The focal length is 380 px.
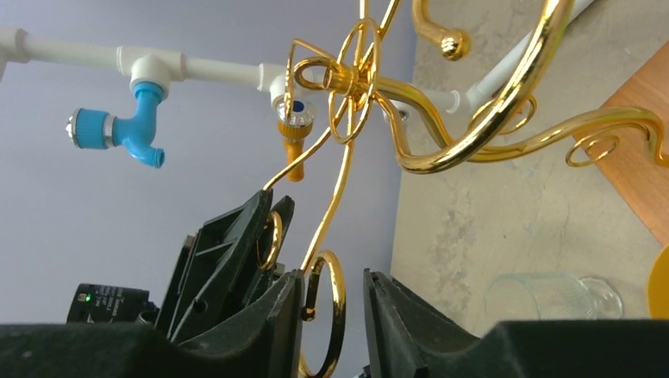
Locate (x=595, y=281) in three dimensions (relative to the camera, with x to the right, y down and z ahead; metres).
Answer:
(0.268, 0.095, 0.374)

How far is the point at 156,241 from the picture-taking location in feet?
2.214

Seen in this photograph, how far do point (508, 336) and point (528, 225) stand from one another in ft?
1.593

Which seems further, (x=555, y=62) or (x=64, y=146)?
(x=64, y=146)

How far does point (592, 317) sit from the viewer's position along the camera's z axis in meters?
0.344

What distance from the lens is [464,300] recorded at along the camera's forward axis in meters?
0.565

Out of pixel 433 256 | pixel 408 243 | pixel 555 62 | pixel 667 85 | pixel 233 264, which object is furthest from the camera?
pixel 408 243

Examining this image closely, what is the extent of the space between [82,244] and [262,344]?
71.5cm

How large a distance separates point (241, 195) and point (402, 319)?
2.126 feet

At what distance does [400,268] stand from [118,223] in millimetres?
530

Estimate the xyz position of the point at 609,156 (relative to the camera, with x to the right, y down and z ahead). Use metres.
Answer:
(0.265, -0.031, 0.353)

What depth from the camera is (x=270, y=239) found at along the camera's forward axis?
22.9 cm

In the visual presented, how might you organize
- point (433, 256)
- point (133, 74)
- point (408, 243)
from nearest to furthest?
point (133, 74), point (433, 256), point (408, 243)

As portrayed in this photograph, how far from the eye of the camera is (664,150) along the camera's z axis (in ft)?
1.011

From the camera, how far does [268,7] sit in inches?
26.55

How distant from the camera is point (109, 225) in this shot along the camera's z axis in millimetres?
651

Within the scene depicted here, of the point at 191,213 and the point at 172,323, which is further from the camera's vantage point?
the point at 191,213

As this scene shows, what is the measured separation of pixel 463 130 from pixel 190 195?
1.582ft

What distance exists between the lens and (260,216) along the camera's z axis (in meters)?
0.225

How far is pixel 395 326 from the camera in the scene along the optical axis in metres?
0.079

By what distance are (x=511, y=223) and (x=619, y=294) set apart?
0.152 m

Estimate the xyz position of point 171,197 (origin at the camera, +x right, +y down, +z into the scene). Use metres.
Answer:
(-0.291, 0.016, 0.670)

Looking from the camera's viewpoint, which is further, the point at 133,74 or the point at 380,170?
the point at 380,170
